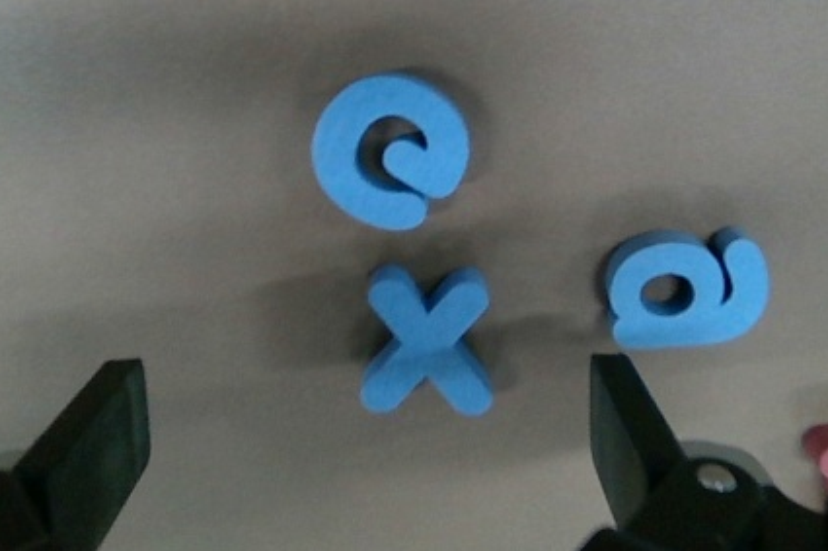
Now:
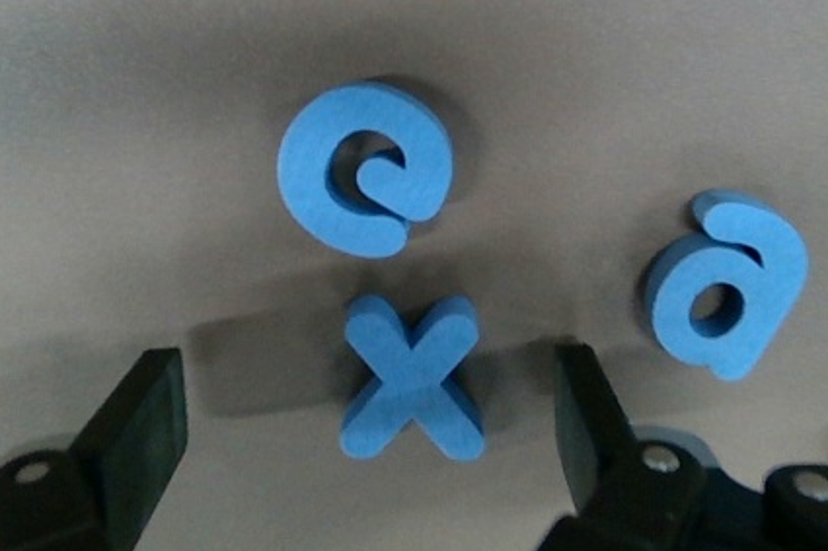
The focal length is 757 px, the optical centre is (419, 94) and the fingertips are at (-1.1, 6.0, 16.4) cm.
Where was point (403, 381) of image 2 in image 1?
[420, 343]
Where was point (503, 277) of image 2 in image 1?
[511, 250]
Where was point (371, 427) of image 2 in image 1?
[388, 384]
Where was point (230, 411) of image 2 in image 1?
[260, 369]
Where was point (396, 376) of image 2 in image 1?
[413, 338]
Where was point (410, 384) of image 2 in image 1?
[425, 345]
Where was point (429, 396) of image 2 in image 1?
[442, 356]
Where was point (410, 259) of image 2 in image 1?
[427, 233]
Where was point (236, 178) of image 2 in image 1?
[269, 159]
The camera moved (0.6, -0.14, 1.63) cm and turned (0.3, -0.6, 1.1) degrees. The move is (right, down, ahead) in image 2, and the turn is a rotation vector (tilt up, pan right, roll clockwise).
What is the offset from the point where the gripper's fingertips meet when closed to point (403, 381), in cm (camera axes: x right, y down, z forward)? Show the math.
Same point in image 1: (420, 343)
Lens distortion: small
Without the rotation = (420, 343) rotated by (-0.3, 0.6, -1.1) degrees = (433, 347)
Shift in y = 347 - 381 = -34 px
Pixels from centre = 347 - 94 = 253 px
Depth = (focal length · move down - pixels from centre · move ahead) / shift = (757 · (-0.14) - 253 · 1.63) / (-34) = (-105.98 - 412.39) / (-34) = -518.37 / (-34) = 15.2 cm
Right of the camera = (x - centre x) · depth / focal length = (403 - 419) · 15.2 / 757 = -0.3 cm
Down from the camera = (y - centre y) · depth / focal length = (381 - 94) · 15.2 / 757 = 5.8 cm
Offset = (right, down, depth) - fingertips = (-0.3, 5.8, 15.2) - (-1.1, 6.0, 16.4) = (0.8, -0.2, -1.2) cm
Would closing now pinch that exact spot? yes
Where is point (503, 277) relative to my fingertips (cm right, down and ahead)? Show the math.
Same point in image 1: (511, 250)
Lens distortion: small
Without the rotation = (511, 250) rotated by (-0.3, 0.6, -1.1) degrees = (522, 252)
Shift in y = 252 - 277 = -25 px
Pixels from centre = 252 - 94 = 158 px
Depth = (focal length · move down - pixels from centre · move ahead) / shift = (757 · (-0.14) - 158 · 1.63) / (-25) = (-105.98 - 257.54) / (-25) = -363.52 / (-25) = 14.5 cm
Right of the camera = (x - centre x) · depth / focal length = (503 - 419) · 14.5 / 757 = 1.6 cm
Down from the camera = (y - centre y) · depth / focal length = (277 - 94) · 14.5 / 757 = 3.5 cm
Offset = (right, down, depth) - fingertips = (1.6, 3.5, 14.5) - (-1.1, 6.0, 16.4) = (2.7, -2.5, -1.9) cm
Would closing now pinch that exact spot? no
